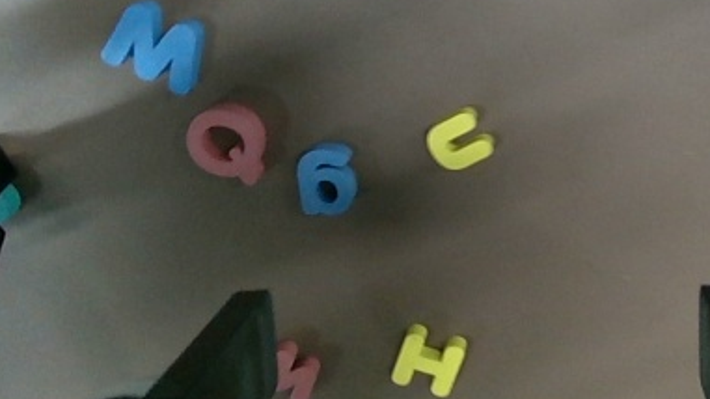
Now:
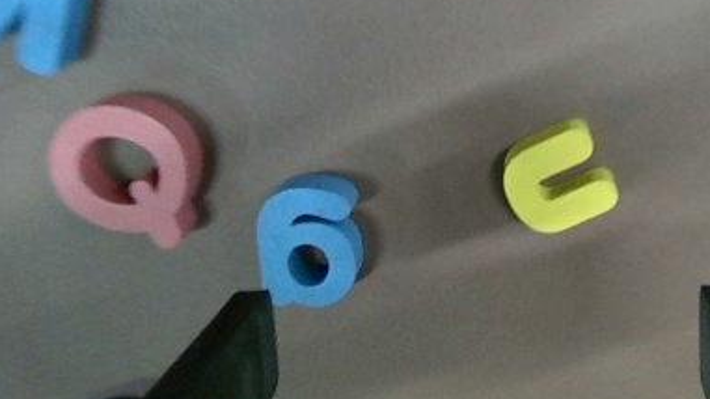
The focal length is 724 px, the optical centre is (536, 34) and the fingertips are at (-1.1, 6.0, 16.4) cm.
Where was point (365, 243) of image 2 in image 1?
[356, 177]
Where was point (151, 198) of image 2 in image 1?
[240, 158]
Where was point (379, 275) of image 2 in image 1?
[366, 195]
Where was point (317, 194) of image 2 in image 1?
[329, 152]
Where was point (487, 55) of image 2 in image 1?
[415, 73]
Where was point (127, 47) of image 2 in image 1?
[223, 77]
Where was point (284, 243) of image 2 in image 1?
[312, 180]
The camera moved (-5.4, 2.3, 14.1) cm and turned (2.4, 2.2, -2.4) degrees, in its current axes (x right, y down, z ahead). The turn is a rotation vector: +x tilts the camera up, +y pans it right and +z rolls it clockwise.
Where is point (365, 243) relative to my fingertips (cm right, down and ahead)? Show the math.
In image 1: (356, 177)
Lens distortion: small
Without the rotation = (356, 177) rotated by (-2.4, -2.2, 2.4) degrees = (318, 202)
Disparity in x = 318 - 365 = -47 px
Pixels from centre = 318 - 536 = -218 px
Depth = (focal length * move right - pixels from centre * move ahead) / disparity = (724 * (-5.4) - (-218) * 14.1) / (-47) = (-3909.6 - (-3073.8)) / (-47) = -835.8 / (-47) = 17.8 cm
Right of the camera = (x - centre x) * depth / focal length = (365 - 536) * 17.8 / 724 = -4.2 cm
Down from the camera = (y - centre y) * depth / focal length = (243 - 34) * 17.8 / 724 = 5.1 cm
Offset = (right, down, depth) - fingertips = (-4.2, 5.1, 17.8) - (-1.1, 6.0, 16.4) = (-3.1, -0.9, 1.4) cm
Is that point where the fingertips would close? no
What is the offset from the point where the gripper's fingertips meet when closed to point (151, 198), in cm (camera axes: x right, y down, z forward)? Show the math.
In image 1: (240, 158)
Lens distortion: small
Without the rotation = (240, 158) rotated by (-2.4, -2.2, 2.4) degrees = (199, 178)
Disparity in x = 199 - 151 = 48 px
Pixels from centre = 199 - 536 = -337 px
Depth = (focal length * move right - pixels from centre * move ahead) / disparity = (724 * (-5.4) - (-337) * 14.1) / 48 = (-3909.6 - (-4751.7)) / 48 = 842.1 / 48 = 17.5 cm
Right of the camera = (x - centre x) * depth / focal length = (151 - 536) * 17.5 / 724 = -9.3 cm
Down from the camera = (y - centre y) * depth / focal length = (198 - 34) * 17.5 / 724 = 4.0 cm
Offset = (right, down, depth) - fingertips = (-9.3, 4.0, 17.5) - (-1.1, 6.0, 16.4) = (-8.2, -2.0, 1.1) cm
Is that point where the fingertips would close? no
